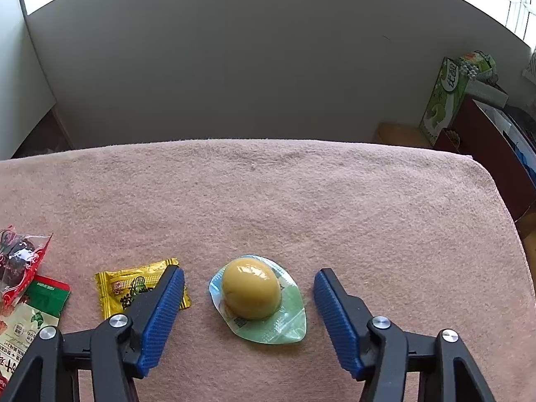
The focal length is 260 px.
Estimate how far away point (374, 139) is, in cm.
66.5
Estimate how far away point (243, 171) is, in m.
0.169
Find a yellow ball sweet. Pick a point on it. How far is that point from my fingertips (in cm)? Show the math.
Where the fingertips would meet: at (248, 275), depth: about 12.9 cm
Yellow ball sweet: at (250, 285), depth: about 10.4 cm
Forward = object depth - fingertip depth = 10.4 - 12.9 = -2.5 cm
Right of the fingertips: about 0.1 cm
Down from the fingertips: about -0.3 cm
Straight-line distance = sqrt(forward^2 + right^2 + down^2) = sqrt((-2.5)^2 + 0.1^2 + (-0.3)^2) = 2.5 cm
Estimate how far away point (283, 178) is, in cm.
16.3
